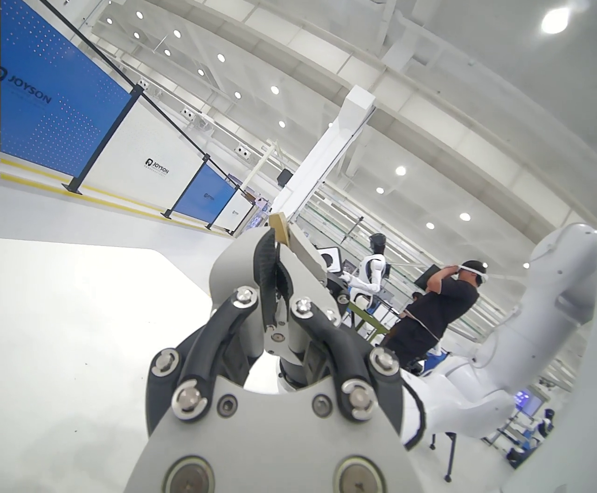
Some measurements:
Is it point x=298, y=186 or point x=234, y=192 that's farther from the camera? -> point x=234, y=192
Which has the larger depth value, point x=186, y=258 or point x=69, y=91? -> point x=186, y=258
How far apart are point x=42, y=235 and point x=234, y=192 in real space, point to point, in centimeters? Just the number. -> 371
I want to know how far point x=42, y=235 is from the camera. I need it in centimeters. Just the number. -> 123
